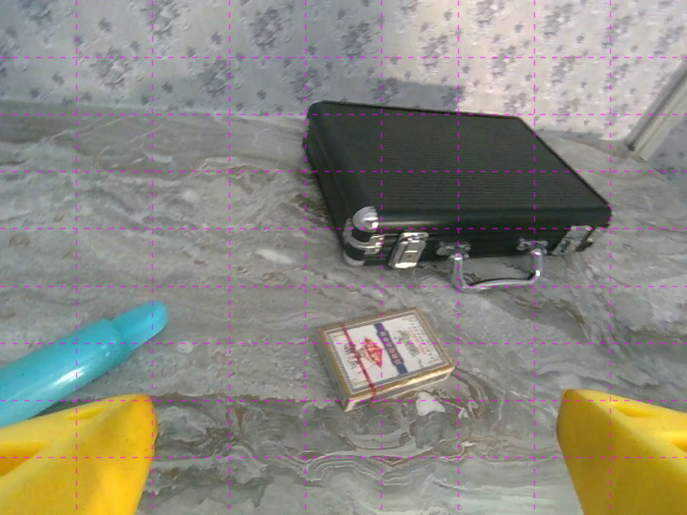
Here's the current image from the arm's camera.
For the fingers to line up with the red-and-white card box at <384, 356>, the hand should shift 2.3 centimeters right.
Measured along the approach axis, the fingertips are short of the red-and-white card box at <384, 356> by 17.7 centimeters.
